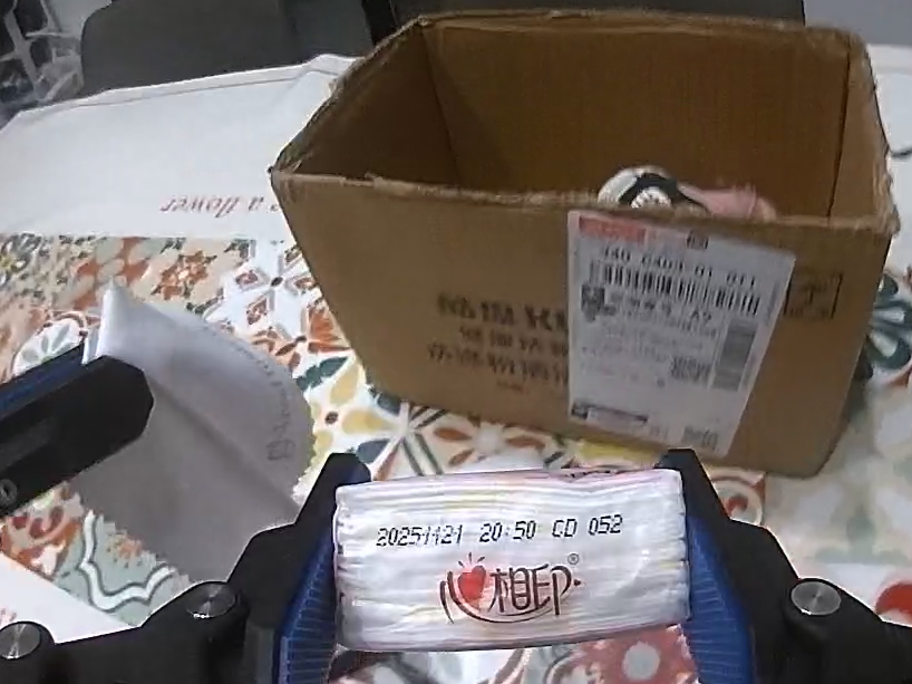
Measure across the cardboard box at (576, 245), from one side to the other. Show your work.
Actual size: about 20.0 cm
Edge pixels: (544, 428), (618, 12)
Size in the image = sqrt((618 - 544)^2 + (428 - 12)^2) = 423 px
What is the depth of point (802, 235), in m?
0.187
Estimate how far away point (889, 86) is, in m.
0.498
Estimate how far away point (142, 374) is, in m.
0.125
